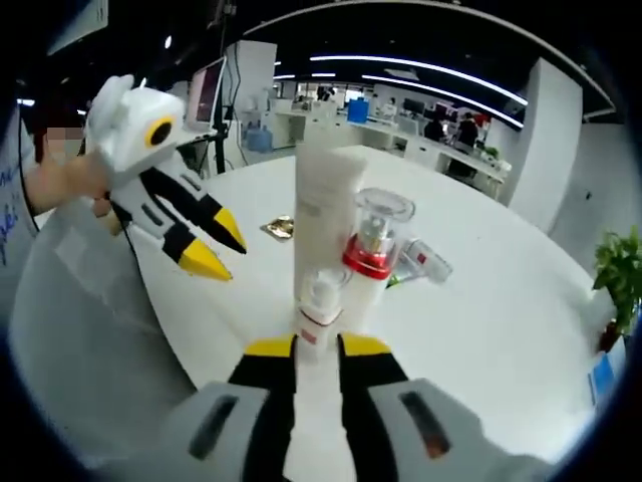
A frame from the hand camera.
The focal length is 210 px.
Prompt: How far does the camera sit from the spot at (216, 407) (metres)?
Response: approximately 0.044 m

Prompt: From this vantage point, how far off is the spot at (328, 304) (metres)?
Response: approximately 0.139 m

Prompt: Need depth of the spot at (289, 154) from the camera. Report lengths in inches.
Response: approximately 129.7 in

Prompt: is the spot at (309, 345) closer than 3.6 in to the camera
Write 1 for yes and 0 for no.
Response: 0

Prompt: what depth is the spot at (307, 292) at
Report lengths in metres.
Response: approximately 0.144 m

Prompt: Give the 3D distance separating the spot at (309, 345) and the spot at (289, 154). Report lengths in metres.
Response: approximately 3.501 m

